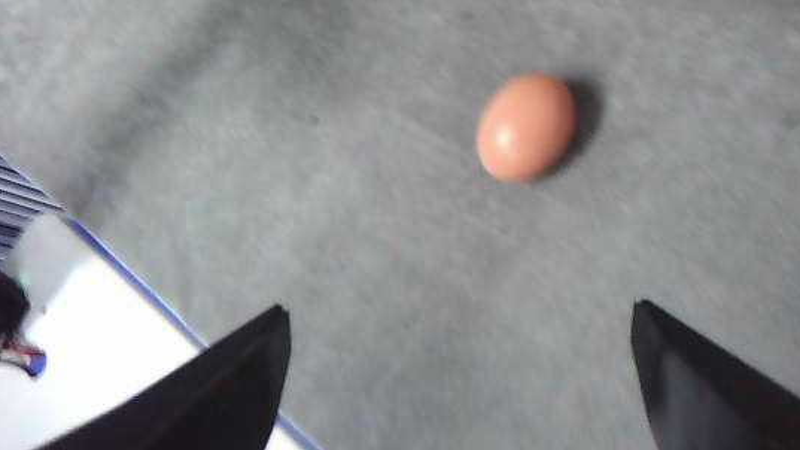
- the egg offset left or right: 3 cm to the right
- axial distance tip to the egg: 21 cm
